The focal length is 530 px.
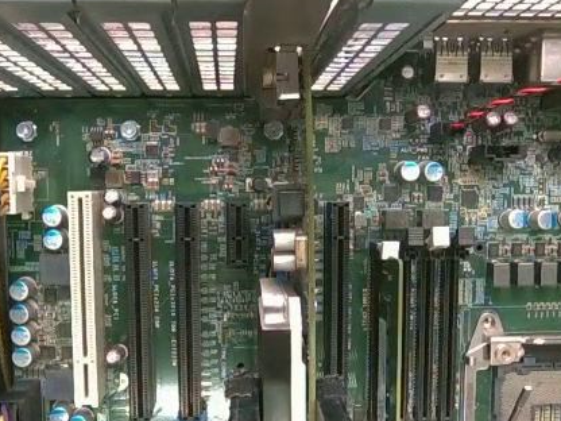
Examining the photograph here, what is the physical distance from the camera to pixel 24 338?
205 millimetres

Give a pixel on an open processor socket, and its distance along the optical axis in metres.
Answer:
(545, 404), 0.233 metres

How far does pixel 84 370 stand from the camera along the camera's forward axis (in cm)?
20.3

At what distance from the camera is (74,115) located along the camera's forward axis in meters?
0.21

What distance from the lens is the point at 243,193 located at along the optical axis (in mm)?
219

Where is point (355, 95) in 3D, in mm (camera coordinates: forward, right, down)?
(220, 30, -47)

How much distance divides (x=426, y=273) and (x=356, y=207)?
0.04 metres

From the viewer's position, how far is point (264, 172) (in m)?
0.22

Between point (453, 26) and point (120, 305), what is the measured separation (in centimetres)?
16.7

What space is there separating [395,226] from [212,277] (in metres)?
0.08

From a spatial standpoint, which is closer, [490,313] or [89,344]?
[89,344]

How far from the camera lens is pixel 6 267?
20.9 cm

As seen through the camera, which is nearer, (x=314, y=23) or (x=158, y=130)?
(x=314, y=23)

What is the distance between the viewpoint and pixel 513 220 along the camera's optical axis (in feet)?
0.73

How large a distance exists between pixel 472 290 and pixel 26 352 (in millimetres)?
187

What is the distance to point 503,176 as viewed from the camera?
229 millimetres

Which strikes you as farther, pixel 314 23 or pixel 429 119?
pixel 429 119

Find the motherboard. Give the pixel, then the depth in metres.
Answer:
(216, 173), 0.218 metres

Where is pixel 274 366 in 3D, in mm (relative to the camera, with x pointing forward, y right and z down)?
(155, -2, 46)
